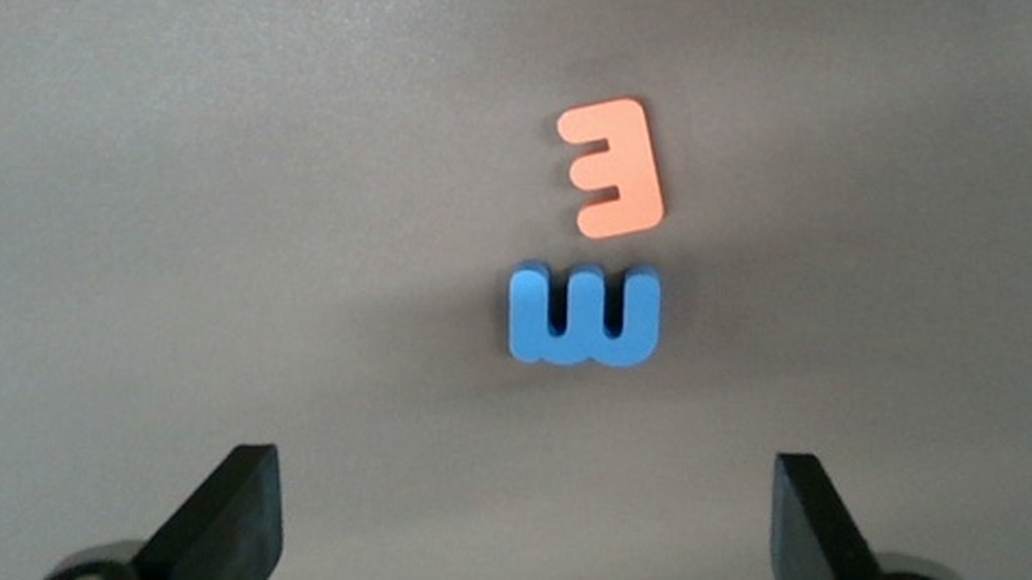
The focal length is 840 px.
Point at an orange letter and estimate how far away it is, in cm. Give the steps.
Position in the image: (624, 167)
Endpoints: (598, 105), (624, 232)
Size in the image = √((624 - 598)² + (232 - 105)²) = 130 px
Real size ≈ 3.1 cm
Distance from the camera = focal length · real size / size in the image = 840 · 3.1 / 130 = 20.0 cm
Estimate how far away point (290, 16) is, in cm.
20.1
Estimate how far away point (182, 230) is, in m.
0.214
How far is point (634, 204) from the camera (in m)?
0.200
